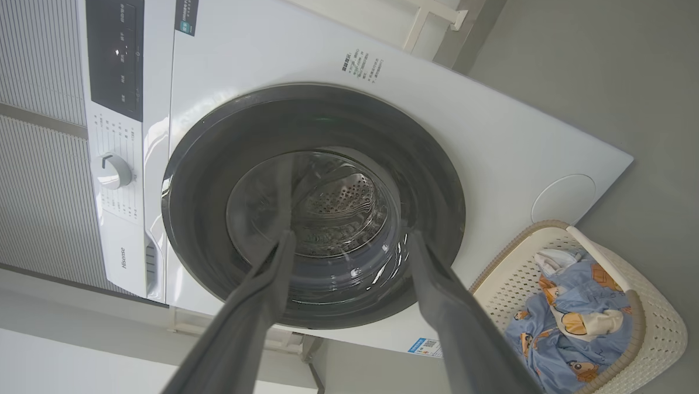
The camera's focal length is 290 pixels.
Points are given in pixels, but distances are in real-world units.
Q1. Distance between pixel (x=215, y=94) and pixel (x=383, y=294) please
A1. roughly 17.3 in

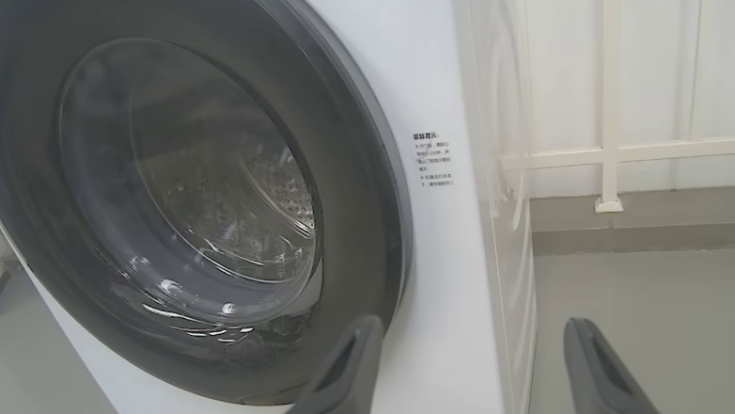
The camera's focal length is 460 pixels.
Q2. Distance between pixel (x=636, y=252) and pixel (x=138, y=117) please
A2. roughly 42.7 in

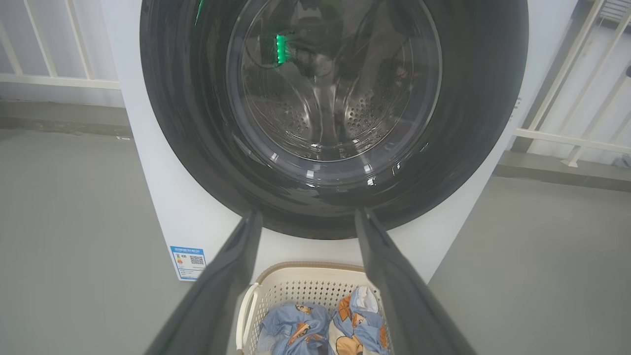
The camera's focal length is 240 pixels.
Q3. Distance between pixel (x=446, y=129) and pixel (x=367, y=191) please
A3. roughly 6.0 in

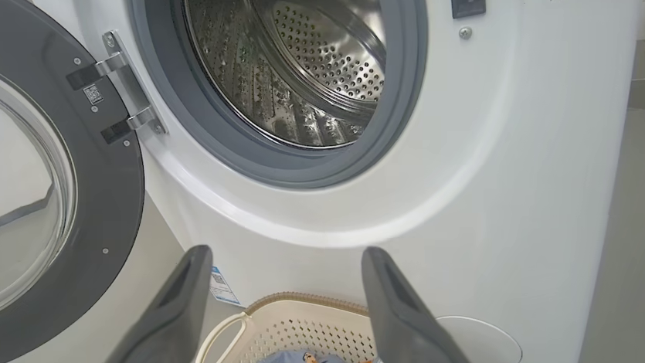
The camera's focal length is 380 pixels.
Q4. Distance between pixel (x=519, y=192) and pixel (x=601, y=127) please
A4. roughly 2.9 in

